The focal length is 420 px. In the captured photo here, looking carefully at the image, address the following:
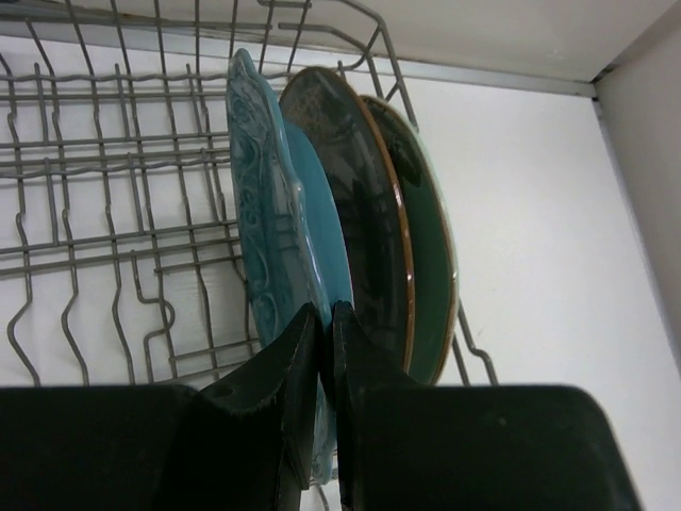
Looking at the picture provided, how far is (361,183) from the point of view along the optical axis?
0.177 meters

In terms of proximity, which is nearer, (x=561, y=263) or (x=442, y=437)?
(x=442, y=437)

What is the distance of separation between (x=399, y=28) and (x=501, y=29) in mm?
123

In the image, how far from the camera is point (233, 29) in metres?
0.359

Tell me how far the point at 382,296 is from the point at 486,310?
272mm

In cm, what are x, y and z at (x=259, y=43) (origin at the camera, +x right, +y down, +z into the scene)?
(-8.2, -21.2, 41.1)

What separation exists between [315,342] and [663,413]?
508 mm

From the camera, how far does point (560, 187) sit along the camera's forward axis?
495mm

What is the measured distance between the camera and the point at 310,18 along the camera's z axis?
1.311 ft

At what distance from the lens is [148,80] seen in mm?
372

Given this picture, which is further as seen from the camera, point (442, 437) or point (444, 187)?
point (444, 187)

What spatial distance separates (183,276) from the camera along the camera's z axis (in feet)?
1.094

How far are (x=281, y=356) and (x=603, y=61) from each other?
25.91 inches

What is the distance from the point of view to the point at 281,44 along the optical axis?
420 mm

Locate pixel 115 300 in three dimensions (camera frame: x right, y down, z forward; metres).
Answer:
(-0.169, 0.031, 0.311)

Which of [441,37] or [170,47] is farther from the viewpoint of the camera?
[441,37]

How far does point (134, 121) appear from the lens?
35.5 cm

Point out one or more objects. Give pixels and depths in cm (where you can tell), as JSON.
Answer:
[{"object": "grey-brown plate", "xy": [356, 202], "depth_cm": 18.0}, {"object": "green plate", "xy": [431, 245], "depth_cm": 18.5}, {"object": "scalloped teal plate", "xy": [279, 202]}]
